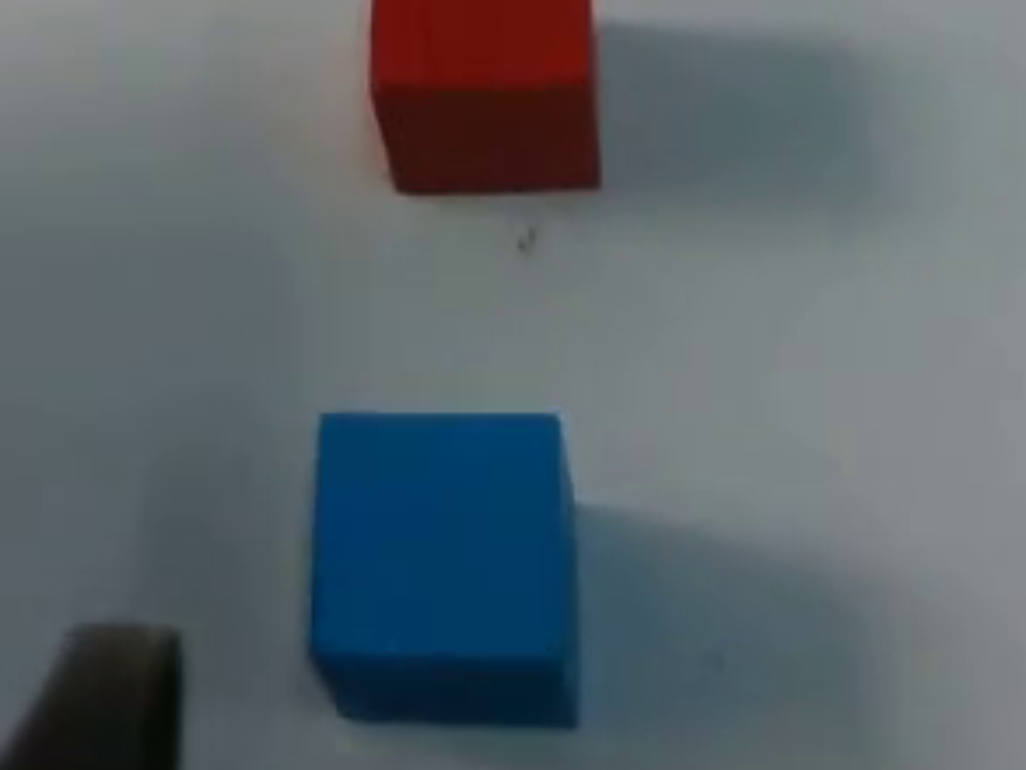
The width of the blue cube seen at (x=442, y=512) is 5.0 cm.
